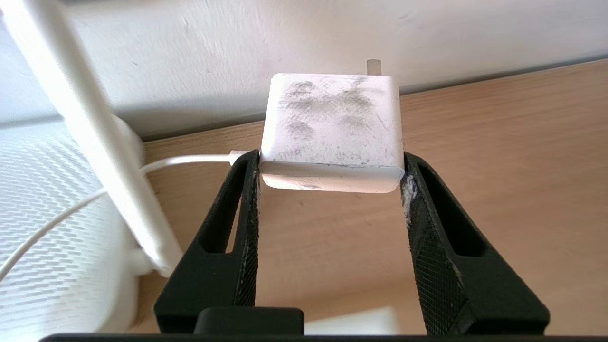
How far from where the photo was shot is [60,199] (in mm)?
198

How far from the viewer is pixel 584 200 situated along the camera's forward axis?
0.225 metres

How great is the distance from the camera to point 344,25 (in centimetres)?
21.7

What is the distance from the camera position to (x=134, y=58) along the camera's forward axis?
191 millimetres

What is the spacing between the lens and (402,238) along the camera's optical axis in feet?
0.705

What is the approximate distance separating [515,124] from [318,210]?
0.185 m

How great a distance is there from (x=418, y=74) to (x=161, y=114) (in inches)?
8.96

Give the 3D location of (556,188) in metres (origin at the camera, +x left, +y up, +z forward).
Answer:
(-0.192, -0.010, 0.230)

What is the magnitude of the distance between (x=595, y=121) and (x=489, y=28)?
119mm

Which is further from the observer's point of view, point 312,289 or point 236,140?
point 236,140

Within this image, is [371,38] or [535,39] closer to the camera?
[371,38]

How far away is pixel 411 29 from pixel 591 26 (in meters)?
0.218

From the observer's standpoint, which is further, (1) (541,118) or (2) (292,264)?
(1) (541,118)

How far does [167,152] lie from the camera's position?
25.2 centimetres

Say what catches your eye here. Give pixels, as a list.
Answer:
- thin white cord (190, 159)
- adapter (333, 131)
- router (70, 269)

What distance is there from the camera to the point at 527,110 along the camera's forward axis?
0.264 m

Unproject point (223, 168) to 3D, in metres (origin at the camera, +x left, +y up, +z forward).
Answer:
(0.064, 0.005, 0.245)

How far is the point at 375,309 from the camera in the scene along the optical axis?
7.64 inches
